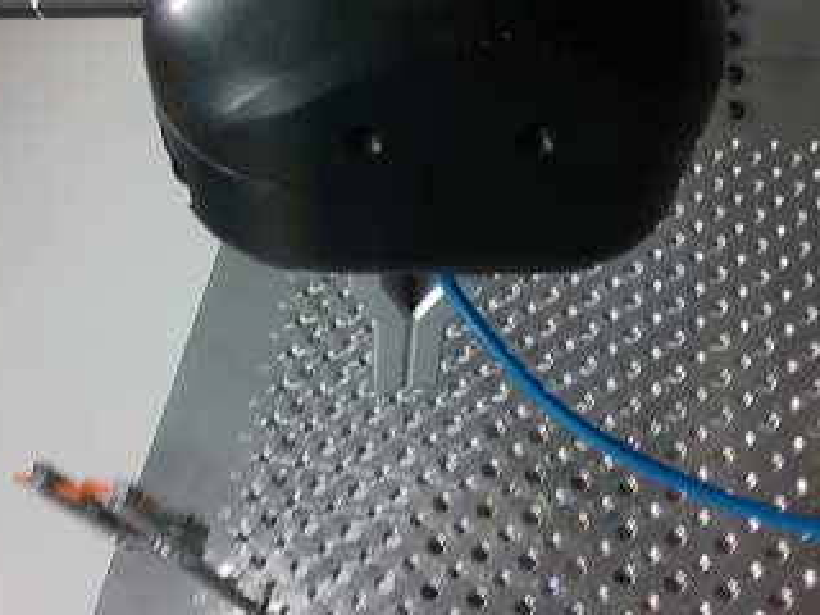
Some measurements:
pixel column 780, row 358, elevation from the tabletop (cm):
0.0
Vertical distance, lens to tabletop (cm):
34.9
